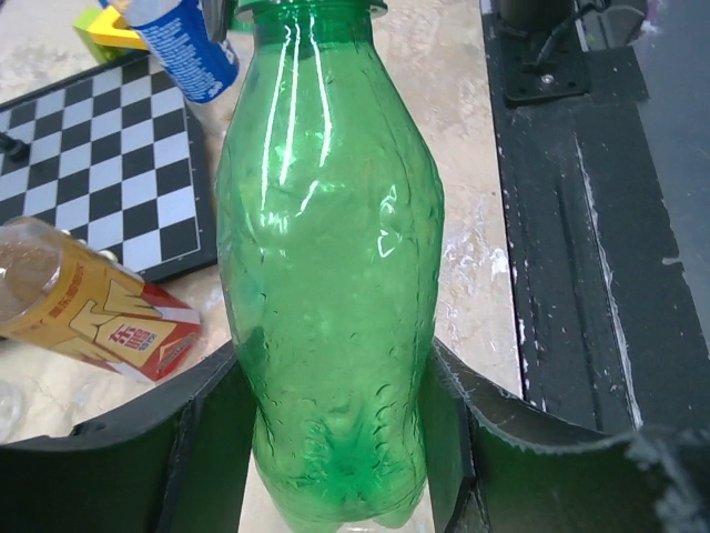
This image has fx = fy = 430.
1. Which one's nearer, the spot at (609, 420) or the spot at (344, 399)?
the spot at (344, 399)
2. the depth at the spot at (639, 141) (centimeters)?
33.8 centimeters
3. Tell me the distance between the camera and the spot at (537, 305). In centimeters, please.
30.6 centimeters
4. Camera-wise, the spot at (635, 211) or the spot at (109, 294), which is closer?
the spot at (109, 294)
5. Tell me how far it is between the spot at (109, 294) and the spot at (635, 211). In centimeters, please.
36.2 centimeters
